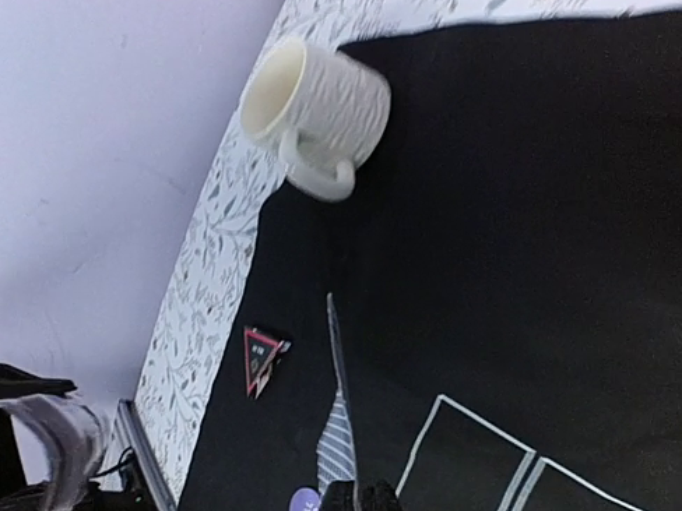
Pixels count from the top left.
[request] So how far away from us is the spot at (11, 483) in this picture, in centimeters?
[reply] 21.5 centimeters.
[request] How far back from the lens is the spot at (139, 49), in centimeters?
[reply] 57.8 centimeters.
[request] What's the z-distance of the spot at (495, 376) from the camera, in centimeters?
[reply] 24.1 centimeters.
[request] How far away from the viewer does the spot at (453, 183) sit, in centimeters?
[reply] 29.5 centimeters.
[request] Of the spot at (622, 191) and the spot at (429, 437), which has the smaller depth?
[reply] The spot at (622, 191).
